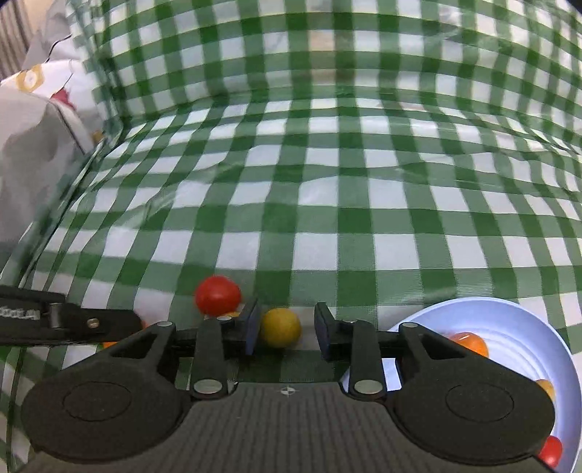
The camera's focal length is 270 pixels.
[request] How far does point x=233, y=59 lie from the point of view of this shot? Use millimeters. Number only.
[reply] 319
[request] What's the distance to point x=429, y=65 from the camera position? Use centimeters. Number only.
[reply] 28.7
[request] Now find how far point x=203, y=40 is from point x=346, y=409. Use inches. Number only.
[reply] 17.0
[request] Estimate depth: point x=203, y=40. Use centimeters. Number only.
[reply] 29.6
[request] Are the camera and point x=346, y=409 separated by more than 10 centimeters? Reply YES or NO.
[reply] NO
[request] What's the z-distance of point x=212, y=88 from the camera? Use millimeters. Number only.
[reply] 350
